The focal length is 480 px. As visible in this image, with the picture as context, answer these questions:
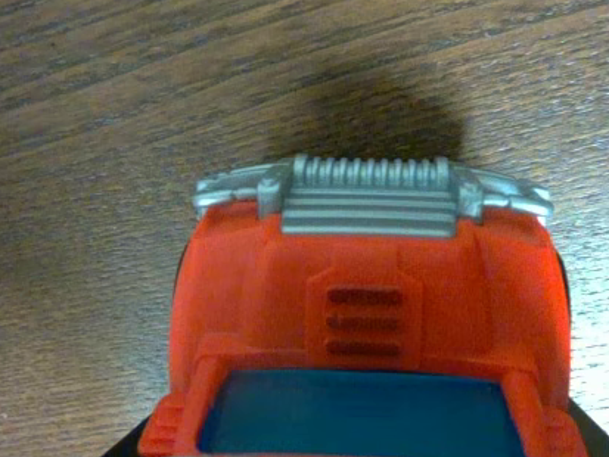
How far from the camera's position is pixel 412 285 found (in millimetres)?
61

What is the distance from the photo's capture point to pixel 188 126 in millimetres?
99

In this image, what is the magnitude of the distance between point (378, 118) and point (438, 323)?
46mm

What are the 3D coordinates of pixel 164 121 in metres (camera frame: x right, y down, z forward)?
(-0.028, -0.022, 0.100)

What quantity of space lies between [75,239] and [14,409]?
2.10 inches

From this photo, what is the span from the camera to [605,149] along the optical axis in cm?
8.6

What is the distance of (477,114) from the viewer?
8.9 centimetres

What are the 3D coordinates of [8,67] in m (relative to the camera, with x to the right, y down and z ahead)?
(-0.060, -0.033, 0.103)

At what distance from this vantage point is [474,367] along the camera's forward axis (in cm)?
6.0

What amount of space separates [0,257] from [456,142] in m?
0.105

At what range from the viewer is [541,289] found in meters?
0.062

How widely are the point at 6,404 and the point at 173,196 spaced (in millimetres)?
76

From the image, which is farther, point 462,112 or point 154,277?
point 154,277

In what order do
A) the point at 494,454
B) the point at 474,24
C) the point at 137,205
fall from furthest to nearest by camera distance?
1. the point at 137,205
2. the point at 474,24
3. the point at 494,454

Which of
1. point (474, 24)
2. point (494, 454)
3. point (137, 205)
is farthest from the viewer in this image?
point (137, 205)

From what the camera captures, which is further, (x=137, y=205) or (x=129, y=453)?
(x=137, y=205)

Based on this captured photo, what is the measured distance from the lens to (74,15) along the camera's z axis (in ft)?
0.319

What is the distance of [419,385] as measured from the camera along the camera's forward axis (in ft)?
0.194

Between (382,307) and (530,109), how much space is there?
0.053 m

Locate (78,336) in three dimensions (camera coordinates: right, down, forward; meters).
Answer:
(-0.054, 0.026, 0.119)

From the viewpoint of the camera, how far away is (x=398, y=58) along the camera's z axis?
8.8cm

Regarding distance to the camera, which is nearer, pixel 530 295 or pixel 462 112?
pixel 530 295
